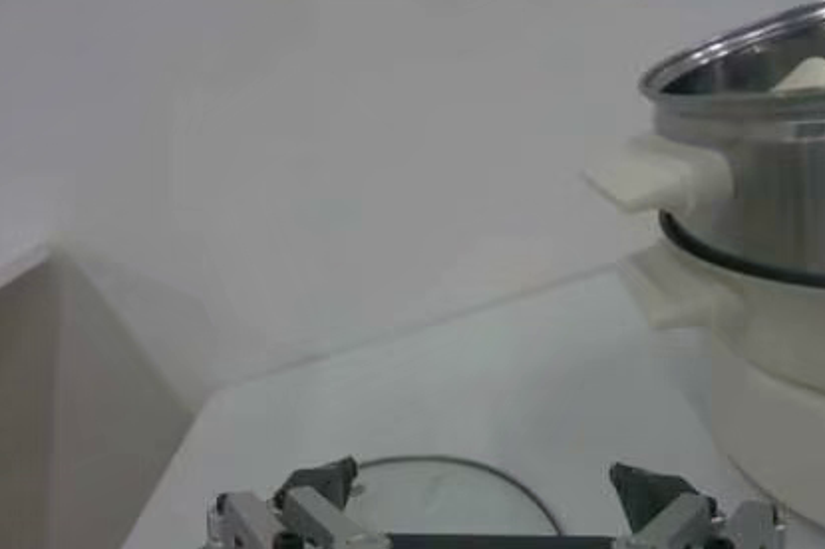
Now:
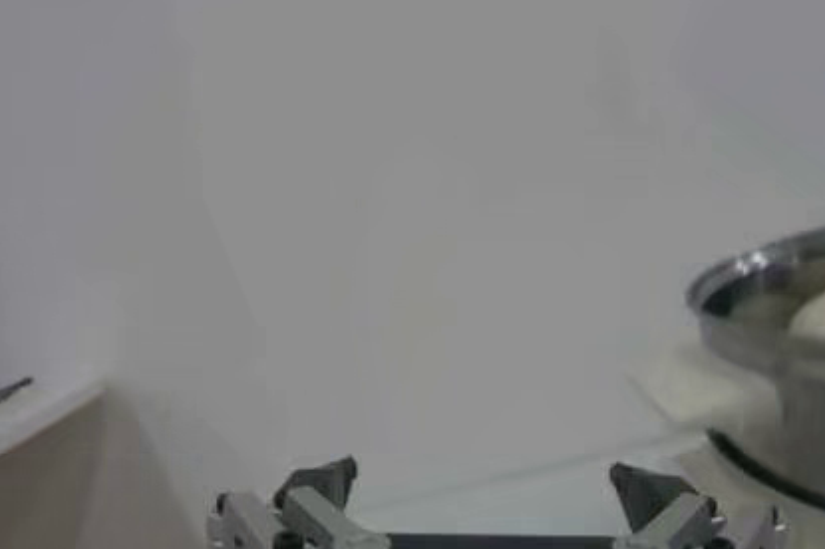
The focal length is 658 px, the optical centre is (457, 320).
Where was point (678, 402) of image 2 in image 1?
[627, 186]
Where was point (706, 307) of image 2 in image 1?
[664, 91]
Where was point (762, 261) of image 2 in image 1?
[721, 50]
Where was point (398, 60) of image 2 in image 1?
out of view
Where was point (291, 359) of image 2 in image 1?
[241, 205]
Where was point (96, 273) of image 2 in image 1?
[16, 127]
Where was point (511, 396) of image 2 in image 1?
[472, 228]
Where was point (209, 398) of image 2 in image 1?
[162, 253]
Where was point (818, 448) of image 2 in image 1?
[769, 217]
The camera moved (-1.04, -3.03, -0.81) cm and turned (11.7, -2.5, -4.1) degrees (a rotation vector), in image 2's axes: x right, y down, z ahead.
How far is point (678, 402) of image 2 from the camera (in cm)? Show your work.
Same point in image 1: (627, 186)
Lens distortion: small
Without the rotation = (627, 186) rotated by (-11.7, 2.5, 4.1) degrees = (659, 335)
Disparity in y = 335 - 402 = -67 px
Pixels from centre = 335 - 320 = 15 px
Depth = (focal length * move down - pixels from centre * move ahead) / disparity = (658 * (-3.03) - 15 * (-0.81)) / (-67) = (-1993.74 - (-12.15)) / (-67) = -1981.59 / (-67) = 29.6 cm
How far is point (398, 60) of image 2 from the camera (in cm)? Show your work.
Same point in image 1: out of view, so can't triangulate
Estimated depth ≈ 59.5 cm
